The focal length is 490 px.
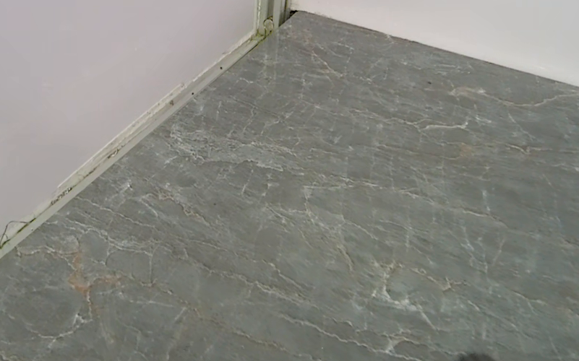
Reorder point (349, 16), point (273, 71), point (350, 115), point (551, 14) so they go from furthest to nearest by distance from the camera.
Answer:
point (349, 16), point (551, 14), point (273, 71), point (350, 115)

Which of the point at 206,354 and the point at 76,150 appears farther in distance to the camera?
the point at 76,150

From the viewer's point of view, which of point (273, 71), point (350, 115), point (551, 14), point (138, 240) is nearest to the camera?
point (138, 240)

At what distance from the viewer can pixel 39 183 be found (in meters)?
0.364

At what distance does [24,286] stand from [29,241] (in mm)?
32

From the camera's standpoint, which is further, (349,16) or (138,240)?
(349,16)

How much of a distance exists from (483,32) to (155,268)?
433mm

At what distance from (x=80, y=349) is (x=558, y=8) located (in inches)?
20.20

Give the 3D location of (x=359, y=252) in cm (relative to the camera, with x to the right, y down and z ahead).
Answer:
(4.1, 4.0, 33.3)

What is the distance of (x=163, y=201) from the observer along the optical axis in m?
0.338

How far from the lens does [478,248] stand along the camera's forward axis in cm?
35.0

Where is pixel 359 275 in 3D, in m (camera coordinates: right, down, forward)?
(0.039, 0.051, 0.319)

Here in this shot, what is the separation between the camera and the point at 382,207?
364mm

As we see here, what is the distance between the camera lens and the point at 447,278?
12.92 inches

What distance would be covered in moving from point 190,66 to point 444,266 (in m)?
0.307

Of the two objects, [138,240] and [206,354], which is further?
[138,240]

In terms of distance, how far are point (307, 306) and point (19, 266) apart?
0.175 meters

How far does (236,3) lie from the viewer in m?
0.547

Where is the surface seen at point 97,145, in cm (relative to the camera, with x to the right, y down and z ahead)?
(-17.2, -2.9, 41.2)

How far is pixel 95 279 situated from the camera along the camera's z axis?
0.947ft

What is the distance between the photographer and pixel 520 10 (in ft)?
1.744

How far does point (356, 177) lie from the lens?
1.253 ft

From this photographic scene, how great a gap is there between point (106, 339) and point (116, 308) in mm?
18
